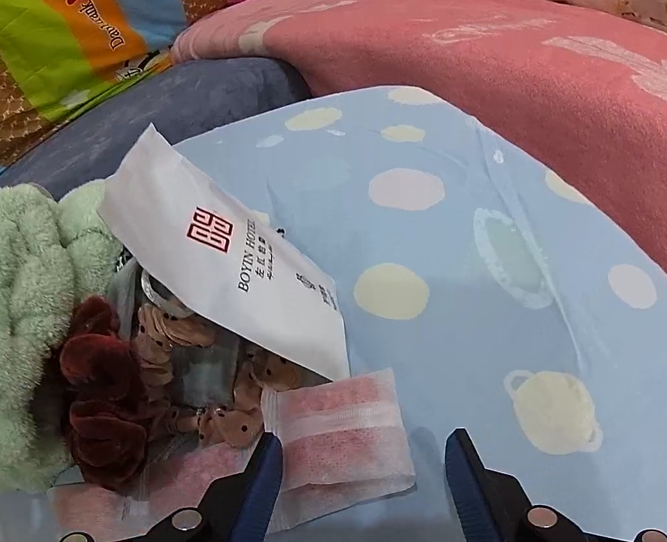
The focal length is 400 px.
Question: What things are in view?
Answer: Printed packet, sachets, scrunchies, fluffy green item, patterned cloth, pink blanket

Question: Find the distance between the point at x=548, y=330 and the camera. In metres, please. Just the number.
Answer: 0.152

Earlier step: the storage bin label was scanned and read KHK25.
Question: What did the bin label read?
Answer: KHK25

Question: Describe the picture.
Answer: A gripper is over a blue planet-patterned cloth holding a white hotel packet, pinkish sachets, scrunchies and a fluffy green item, with a pink blanket behind.

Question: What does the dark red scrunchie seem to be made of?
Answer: It seems to be made of velvet fabric.

